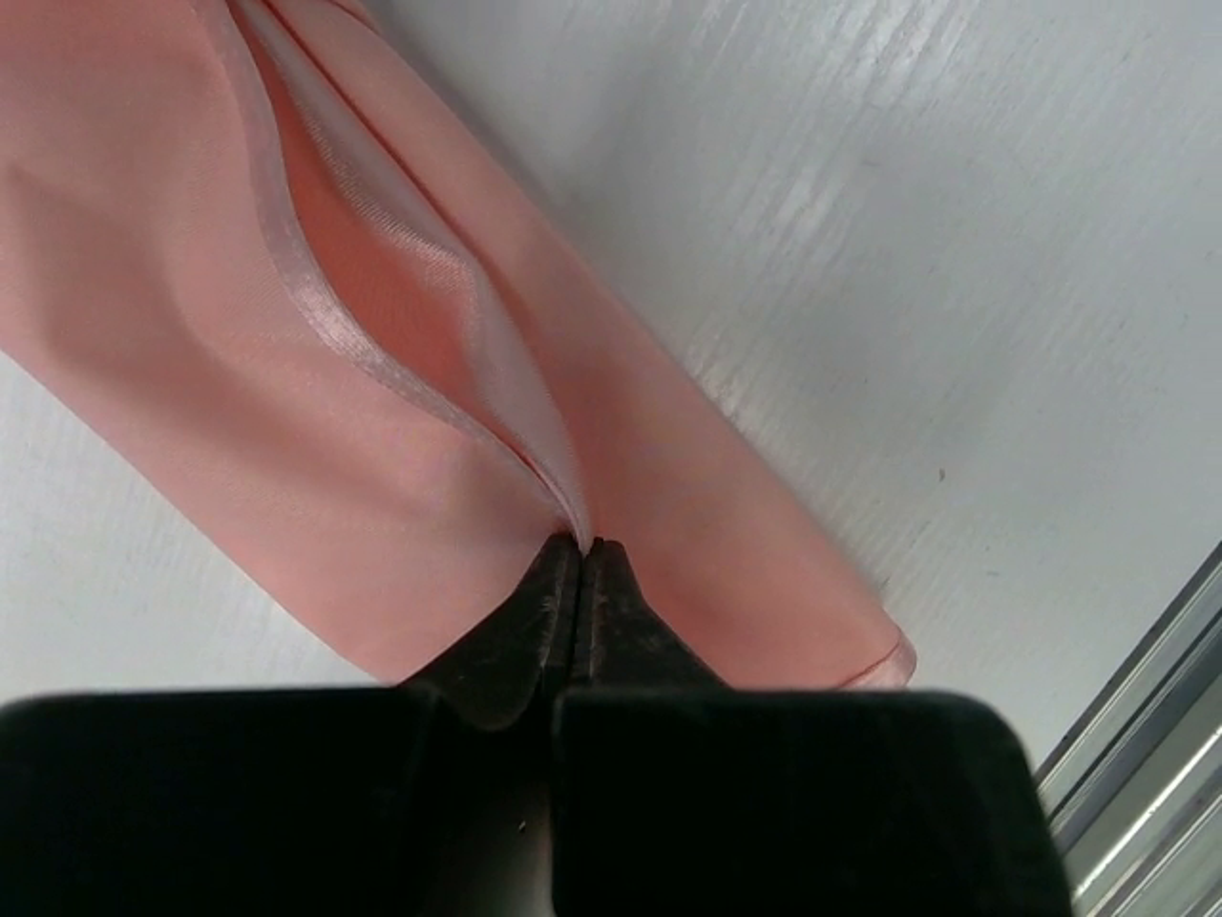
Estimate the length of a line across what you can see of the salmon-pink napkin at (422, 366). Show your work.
Real span ~ 9.7 cm
Edge pixels: (219, 548), (562, 243)
Apparent span = sqrt((562 - 219)**2 + (548 - 243)**2) = 459 px
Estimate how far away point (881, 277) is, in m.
0.16
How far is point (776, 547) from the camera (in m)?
0.17
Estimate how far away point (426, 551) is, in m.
0.16
